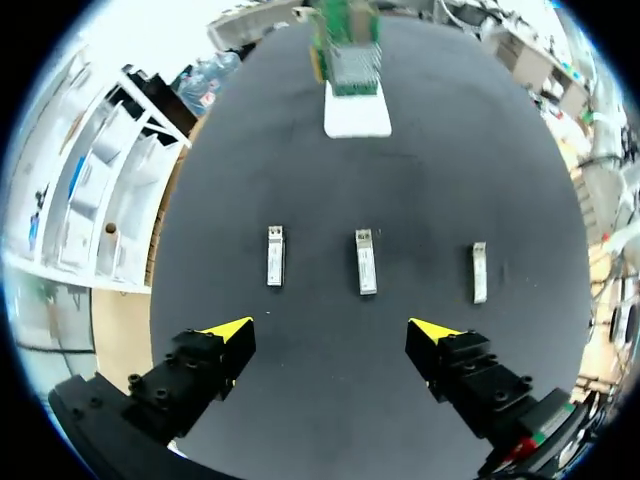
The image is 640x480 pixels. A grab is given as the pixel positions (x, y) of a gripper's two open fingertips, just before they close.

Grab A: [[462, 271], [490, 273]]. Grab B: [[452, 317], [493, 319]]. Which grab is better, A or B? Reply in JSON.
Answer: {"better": "A", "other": "misses"}

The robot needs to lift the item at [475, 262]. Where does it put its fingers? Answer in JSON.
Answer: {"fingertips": [[462, 275], [490, 273]]}

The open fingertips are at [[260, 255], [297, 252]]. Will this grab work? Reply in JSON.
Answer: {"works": true}

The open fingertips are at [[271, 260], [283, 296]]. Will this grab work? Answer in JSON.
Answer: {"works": false, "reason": "finger_hits_object"}

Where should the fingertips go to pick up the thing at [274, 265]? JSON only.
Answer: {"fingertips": [[261, 257], [295, 256]]}

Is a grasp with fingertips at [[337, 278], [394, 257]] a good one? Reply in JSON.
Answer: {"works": true}

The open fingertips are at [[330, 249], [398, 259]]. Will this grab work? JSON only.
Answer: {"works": true}

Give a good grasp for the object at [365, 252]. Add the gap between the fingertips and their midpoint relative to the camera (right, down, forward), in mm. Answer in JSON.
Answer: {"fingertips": [[346, 265], [386, 260]], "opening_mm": 36, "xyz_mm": [33, 16, 187]}

